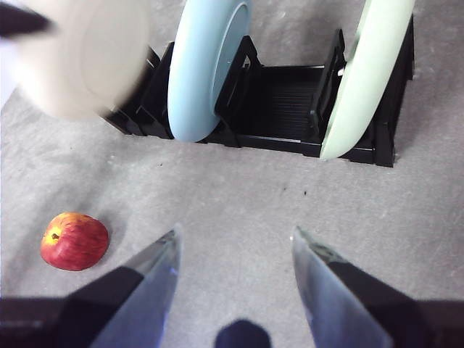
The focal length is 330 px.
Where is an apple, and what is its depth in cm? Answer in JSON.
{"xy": [74, 241], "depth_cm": 38.8}
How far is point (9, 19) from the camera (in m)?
0.261
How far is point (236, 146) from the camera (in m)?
0.411
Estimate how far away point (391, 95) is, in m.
0.267
